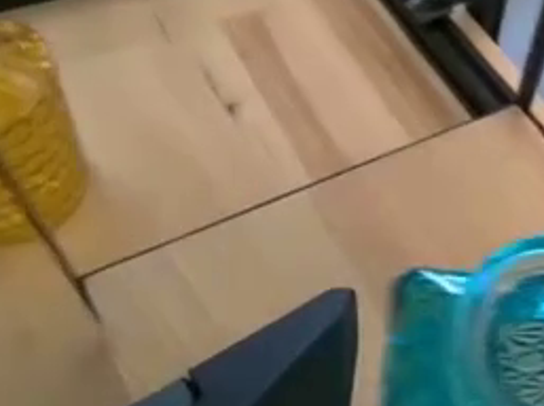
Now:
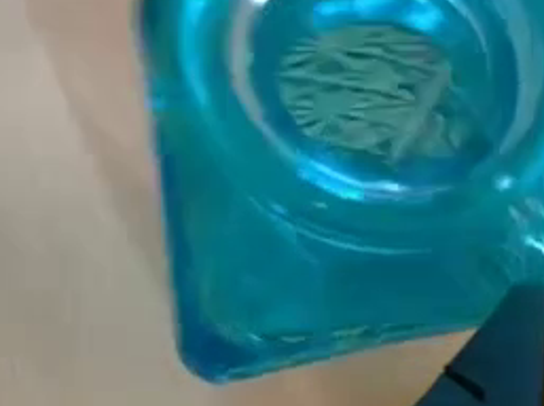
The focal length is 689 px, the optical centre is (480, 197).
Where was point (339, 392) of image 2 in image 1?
out of view
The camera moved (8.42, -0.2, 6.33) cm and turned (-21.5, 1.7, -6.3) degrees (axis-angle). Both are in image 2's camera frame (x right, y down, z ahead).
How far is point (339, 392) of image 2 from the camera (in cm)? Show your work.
Same point in image 1: out of view, so can't triangulate
Depth ≈ 18.7 cm
